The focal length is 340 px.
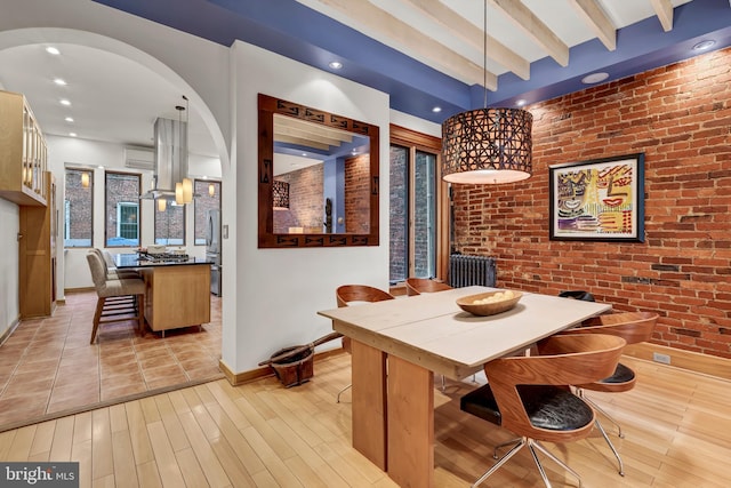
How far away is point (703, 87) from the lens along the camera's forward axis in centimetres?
297

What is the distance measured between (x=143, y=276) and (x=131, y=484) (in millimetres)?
3257

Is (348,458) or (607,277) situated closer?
(348,458)

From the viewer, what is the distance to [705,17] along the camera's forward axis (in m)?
2.65

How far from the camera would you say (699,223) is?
2988mm

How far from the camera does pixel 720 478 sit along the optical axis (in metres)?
1.72

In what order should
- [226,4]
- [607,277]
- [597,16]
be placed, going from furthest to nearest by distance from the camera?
1. [607,277]
2. [597,16]
3. [226,4]

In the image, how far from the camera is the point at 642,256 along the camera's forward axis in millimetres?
3299

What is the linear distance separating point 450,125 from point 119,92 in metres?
4.51

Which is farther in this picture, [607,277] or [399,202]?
[399,202]

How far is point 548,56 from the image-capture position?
354cm

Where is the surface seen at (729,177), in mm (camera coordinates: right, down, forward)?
(3073, -560, 2852)

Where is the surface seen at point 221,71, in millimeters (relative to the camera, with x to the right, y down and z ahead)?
(-1202, -1435, 2809)

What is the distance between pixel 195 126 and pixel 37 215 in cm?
254

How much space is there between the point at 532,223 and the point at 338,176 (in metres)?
2.59

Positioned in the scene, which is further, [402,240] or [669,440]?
[402,240]

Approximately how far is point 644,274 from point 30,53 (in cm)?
653

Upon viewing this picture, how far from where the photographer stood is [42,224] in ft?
15.6

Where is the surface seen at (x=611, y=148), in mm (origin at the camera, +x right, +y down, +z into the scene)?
(2531, -986, 3471)

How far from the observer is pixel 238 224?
2760 millimetres

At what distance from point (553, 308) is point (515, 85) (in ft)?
8.93

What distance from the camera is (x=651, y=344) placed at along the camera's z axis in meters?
3.27

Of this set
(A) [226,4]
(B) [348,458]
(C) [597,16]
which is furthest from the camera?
(C) [597,16]
